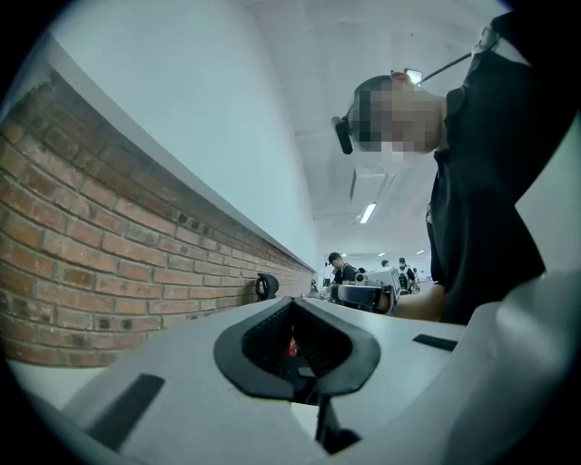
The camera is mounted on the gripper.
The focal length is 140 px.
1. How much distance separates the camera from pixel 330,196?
Estimated at 3.19 meters.
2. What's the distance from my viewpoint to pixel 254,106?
That's 0.68 meters.
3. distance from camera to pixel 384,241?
Roughly 4.48 meters.
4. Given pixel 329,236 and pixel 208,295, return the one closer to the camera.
It looks like pixel 208,295 is nearer.
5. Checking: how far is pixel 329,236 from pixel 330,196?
Roughly 2.06 meters.
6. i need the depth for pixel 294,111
It's roughly 1.41 meters from the lens.
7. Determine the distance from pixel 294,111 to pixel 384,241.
That's roughly 5.00 meters.
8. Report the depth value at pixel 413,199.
Looks like 3.10 meters.
